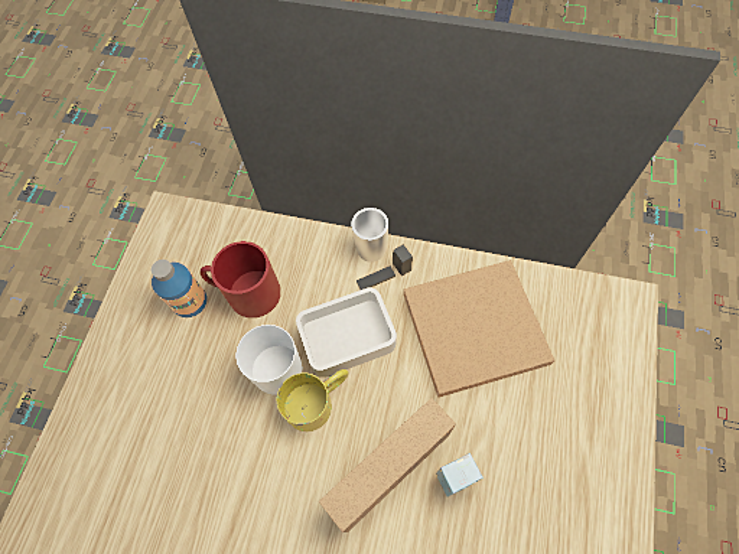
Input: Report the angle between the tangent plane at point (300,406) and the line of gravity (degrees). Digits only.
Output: 90
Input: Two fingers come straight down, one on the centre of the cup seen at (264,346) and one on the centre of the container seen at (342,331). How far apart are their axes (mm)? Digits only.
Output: 123
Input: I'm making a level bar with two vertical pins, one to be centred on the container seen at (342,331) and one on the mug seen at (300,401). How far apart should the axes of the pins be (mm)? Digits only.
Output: 128
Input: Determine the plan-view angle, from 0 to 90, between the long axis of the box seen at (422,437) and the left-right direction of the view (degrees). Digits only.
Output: 41
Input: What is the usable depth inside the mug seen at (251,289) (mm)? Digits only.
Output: 99
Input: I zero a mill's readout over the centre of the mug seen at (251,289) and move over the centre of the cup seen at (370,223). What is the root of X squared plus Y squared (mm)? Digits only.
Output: 212
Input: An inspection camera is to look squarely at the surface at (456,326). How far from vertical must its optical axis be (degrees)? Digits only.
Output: 0
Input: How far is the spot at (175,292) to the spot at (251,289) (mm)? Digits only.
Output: 119
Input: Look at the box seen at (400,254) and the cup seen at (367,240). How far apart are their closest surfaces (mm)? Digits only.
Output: 17
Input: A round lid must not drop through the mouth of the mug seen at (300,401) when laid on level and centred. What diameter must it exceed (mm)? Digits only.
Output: 71
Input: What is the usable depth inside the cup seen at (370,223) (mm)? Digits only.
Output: 81
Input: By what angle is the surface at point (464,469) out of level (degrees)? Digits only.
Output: 0
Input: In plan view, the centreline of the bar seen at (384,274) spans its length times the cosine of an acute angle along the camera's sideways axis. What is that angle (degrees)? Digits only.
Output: 25
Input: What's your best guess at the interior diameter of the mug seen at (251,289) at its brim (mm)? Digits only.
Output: 80
